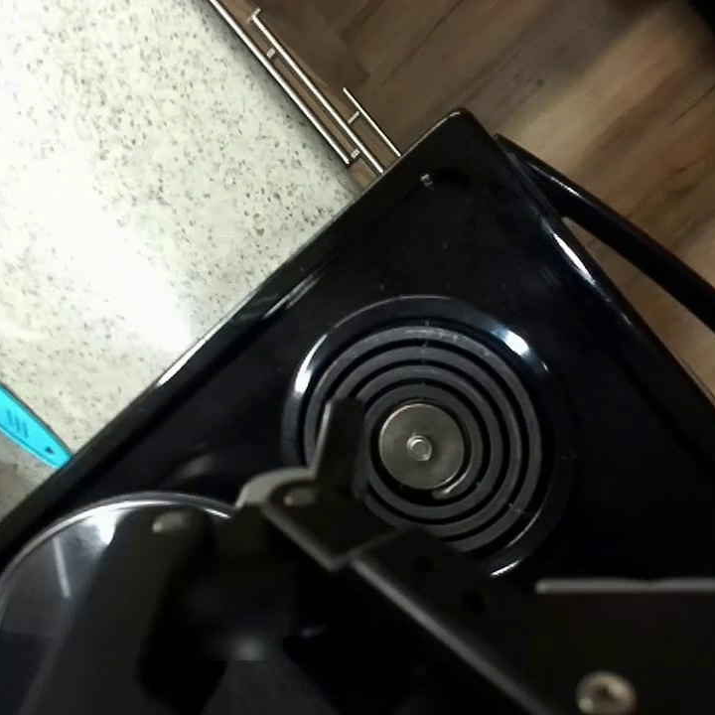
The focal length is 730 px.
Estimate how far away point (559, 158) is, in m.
1.251
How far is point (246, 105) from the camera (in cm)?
50.0
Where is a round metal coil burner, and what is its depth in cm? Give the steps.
Position in the image: (463, 465)
Opposite edges: (319, 340), (562, 502)
Size in the image = √((562 − 319)² + (502 − 340)²) = 292 px
Actual size ≈ 18.2 cm
Depth = focal length × actual size / size in the image = 730 × 18.2 / 292 = 45.5 cm
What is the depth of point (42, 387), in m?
0.564
